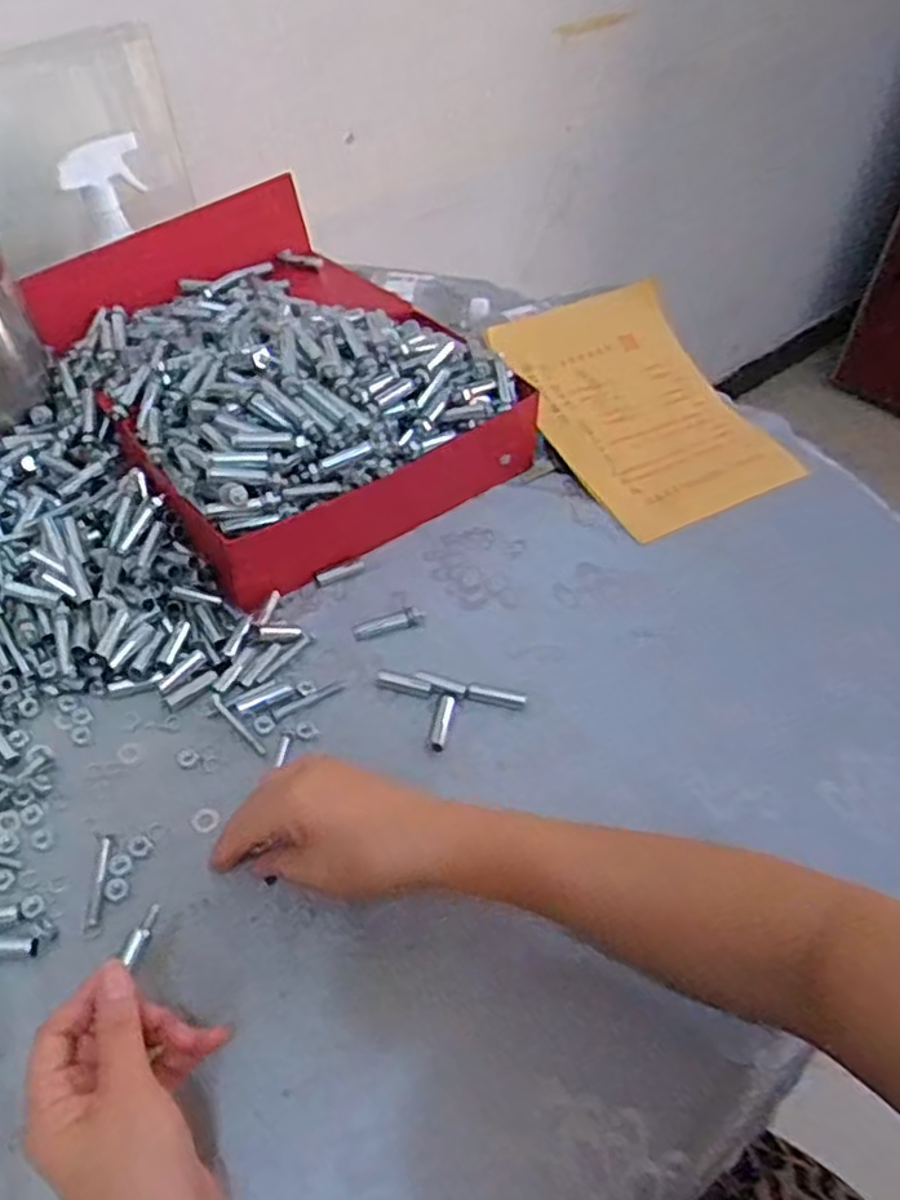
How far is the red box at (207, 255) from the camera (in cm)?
73.9
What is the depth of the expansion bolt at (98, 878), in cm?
49.2
